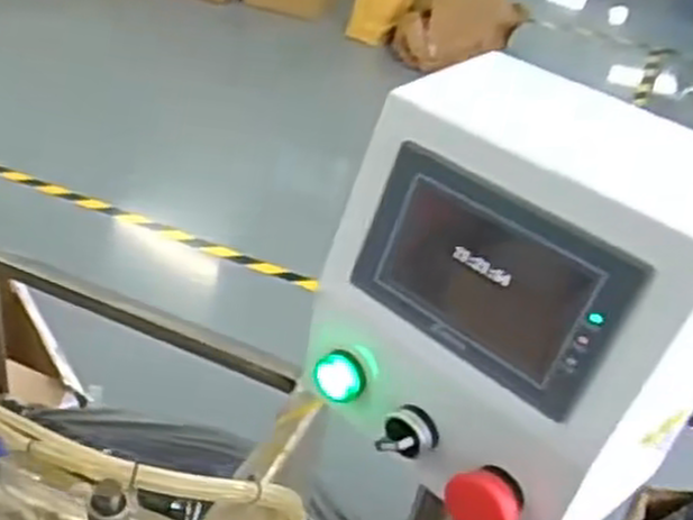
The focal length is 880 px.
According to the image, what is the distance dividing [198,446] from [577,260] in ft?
2.207

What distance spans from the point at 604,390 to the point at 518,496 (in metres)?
0.082

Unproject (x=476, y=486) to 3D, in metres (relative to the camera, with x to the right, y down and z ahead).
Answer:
(0.064, 0.116, 0.464)

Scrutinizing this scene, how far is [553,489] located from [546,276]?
109mm

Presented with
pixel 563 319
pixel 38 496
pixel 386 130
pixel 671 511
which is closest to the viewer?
pixel 563 319

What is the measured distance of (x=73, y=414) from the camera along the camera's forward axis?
97.9cm

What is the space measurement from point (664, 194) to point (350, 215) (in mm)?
155

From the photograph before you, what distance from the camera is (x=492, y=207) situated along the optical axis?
0.456 metres

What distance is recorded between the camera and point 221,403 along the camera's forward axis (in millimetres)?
2005

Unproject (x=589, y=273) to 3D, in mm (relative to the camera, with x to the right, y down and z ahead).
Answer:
(104, 8, 425)

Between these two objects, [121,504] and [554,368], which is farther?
[121,504]

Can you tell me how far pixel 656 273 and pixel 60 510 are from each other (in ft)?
1.378

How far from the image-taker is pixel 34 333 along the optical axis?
1576 mm

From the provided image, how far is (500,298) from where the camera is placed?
0.460 meters

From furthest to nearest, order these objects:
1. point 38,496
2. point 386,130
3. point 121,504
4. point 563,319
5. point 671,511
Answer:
1. point 671,511
2. point 38,496
3. point 121,504
4. point 386,130
5. point 563,319

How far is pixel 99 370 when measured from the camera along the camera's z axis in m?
1.973

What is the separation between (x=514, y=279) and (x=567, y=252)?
31mm

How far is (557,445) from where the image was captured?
45.5 centimetres

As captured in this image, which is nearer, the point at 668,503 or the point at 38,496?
the point at 38,496

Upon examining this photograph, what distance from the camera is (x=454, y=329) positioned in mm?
477

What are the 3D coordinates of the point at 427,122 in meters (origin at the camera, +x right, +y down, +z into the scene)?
(0.038, -0.068, 0.474)

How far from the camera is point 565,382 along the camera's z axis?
0.441 metres

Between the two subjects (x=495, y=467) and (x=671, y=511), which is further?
(x=671, y=511)
